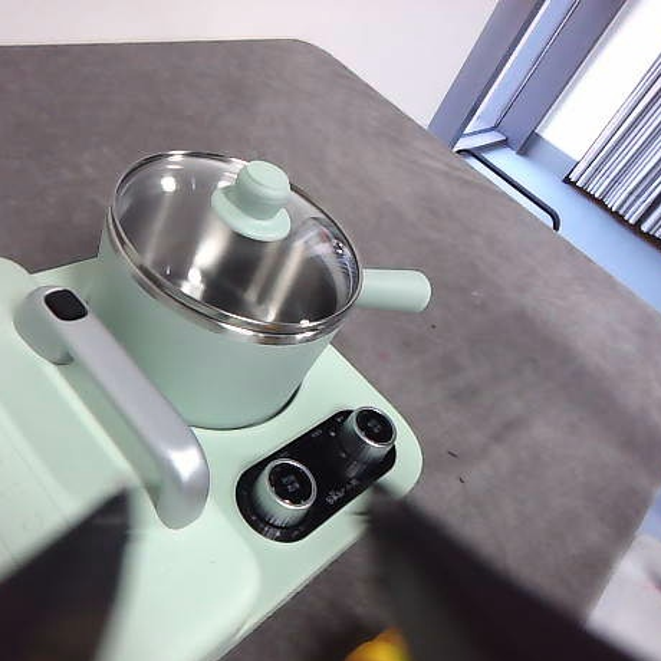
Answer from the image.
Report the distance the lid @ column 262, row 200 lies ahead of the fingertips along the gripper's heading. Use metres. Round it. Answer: 0.26 m.
